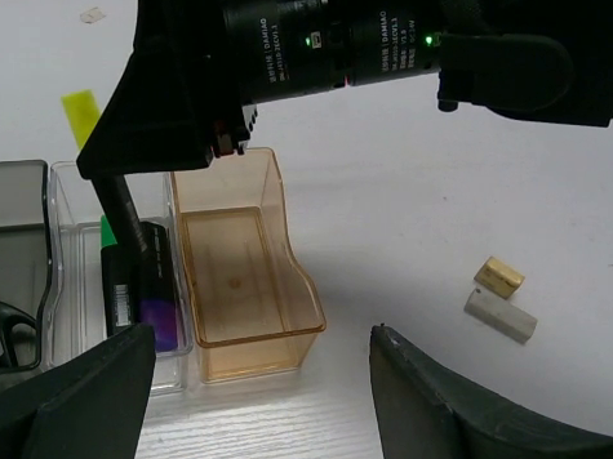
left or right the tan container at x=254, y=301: left
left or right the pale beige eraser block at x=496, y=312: right
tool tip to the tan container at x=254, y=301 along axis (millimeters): 152
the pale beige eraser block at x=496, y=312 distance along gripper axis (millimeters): 154
